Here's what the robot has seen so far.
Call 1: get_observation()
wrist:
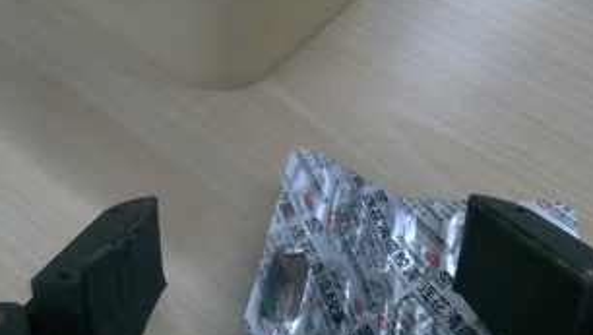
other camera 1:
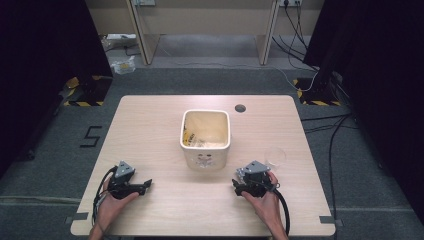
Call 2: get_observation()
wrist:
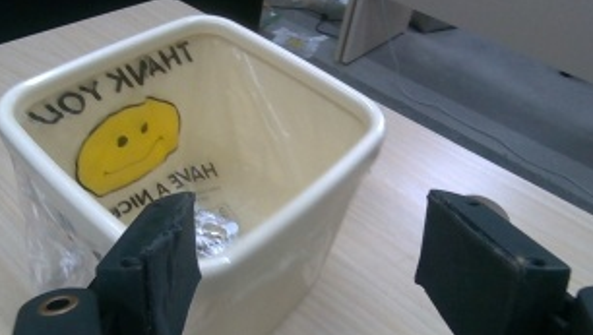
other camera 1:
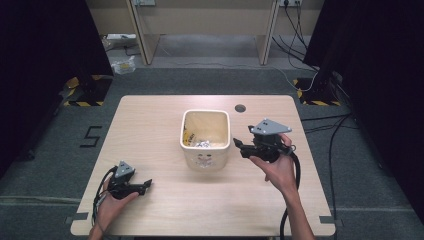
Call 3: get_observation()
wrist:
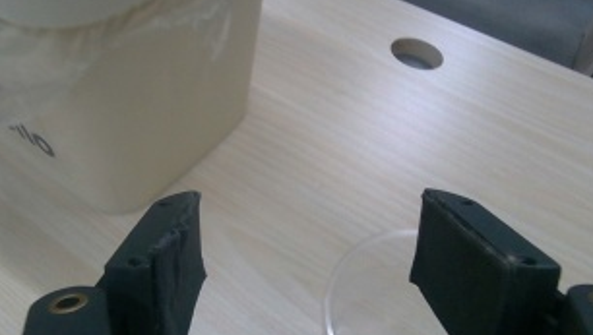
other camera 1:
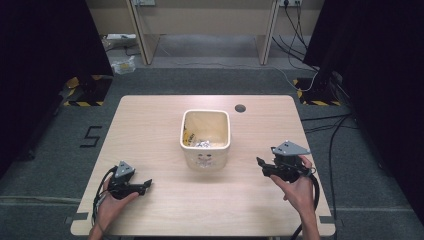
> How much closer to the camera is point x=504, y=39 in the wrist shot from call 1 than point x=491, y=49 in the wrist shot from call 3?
230 mm
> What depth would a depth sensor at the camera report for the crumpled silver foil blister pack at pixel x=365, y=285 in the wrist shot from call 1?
110 mm
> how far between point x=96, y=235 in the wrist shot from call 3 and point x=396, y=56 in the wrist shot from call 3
311 mm
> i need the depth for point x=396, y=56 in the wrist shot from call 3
413 mm
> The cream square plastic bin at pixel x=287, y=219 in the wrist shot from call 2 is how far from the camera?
172 mm
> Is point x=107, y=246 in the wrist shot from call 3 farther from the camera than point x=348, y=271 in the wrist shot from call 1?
Yes
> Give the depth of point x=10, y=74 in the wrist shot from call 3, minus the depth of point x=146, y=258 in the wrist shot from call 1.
76 mm
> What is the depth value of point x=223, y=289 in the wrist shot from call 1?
117 mm
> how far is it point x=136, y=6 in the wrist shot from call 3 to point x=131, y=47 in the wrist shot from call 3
16 mm
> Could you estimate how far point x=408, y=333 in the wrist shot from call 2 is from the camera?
301 mm
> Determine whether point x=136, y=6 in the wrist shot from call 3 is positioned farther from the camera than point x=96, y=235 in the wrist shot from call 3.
No
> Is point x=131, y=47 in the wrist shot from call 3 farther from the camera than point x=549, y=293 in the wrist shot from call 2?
Yes
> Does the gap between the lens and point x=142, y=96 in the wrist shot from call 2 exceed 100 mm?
Yes
